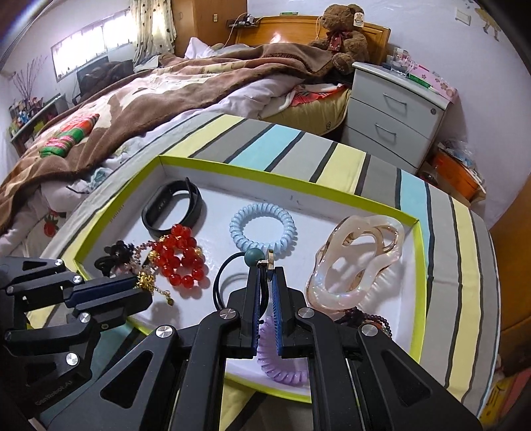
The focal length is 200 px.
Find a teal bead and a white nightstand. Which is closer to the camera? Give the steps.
Teal bead: pixel (253, 255), depth ≈ 12.6 cm
White nightstand: pixel (395, 117), depth ≈ 58.5 cm
Depths: 12.6 < 58.5
Closer to the camera: teal bead
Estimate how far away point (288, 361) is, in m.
0.11
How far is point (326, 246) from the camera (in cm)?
12.7
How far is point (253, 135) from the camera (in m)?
0.28
